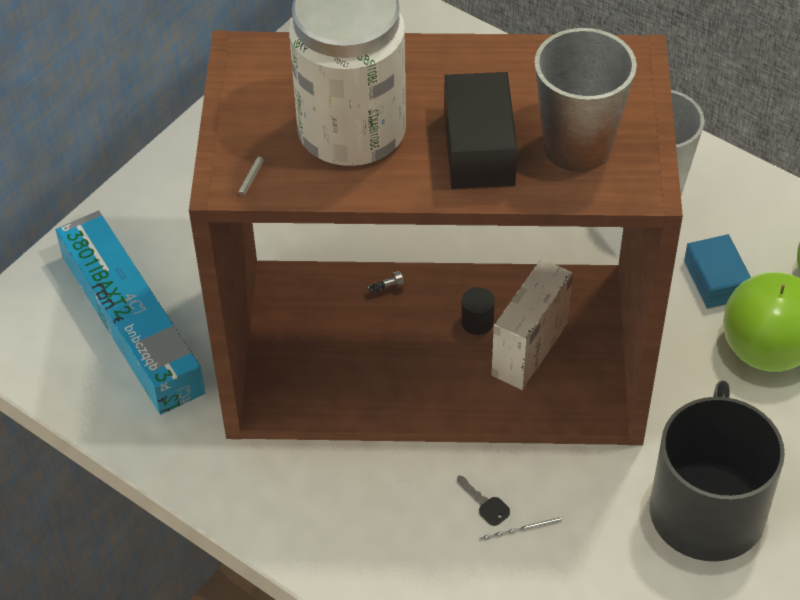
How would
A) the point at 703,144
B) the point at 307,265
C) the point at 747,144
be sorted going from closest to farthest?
the point at 307,265 → the point at 703,144 → the point at 747,144

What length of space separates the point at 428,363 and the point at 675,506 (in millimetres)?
250

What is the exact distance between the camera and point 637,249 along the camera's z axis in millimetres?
1362

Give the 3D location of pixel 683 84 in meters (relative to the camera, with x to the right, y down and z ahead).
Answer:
(0.296, -0.225, 1.837)

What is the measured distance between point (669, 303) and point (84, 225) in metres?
0.506

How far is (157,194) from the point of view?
1587 millimetres

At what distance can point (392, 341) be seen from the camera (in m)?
1.466

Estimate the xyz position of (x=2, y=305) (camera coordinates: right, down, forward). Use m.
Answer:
(-0.341, 0.005, 1.511)

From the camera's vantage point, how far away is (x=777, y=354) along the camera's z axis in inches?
55.52

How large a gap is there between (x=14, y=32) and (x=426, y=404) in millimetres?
453

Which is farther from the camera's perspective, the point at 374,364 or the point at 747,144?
the point at 747,144

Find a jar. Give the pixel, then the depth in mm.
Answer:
(349, 78), 1152 mm

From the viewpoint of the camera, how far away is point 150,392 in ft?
4.700

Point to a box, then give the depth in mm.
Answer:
(531,324), 1388 mm

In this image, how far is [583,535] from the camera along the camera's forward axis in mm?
1363

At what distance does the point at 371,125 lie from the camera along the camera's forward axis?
119.1 centimetres

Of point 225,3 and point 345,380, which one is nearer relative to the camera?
point 345,380

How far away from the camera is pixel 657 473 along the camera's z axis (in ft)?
4.360

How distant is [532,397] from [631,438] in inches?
3.41
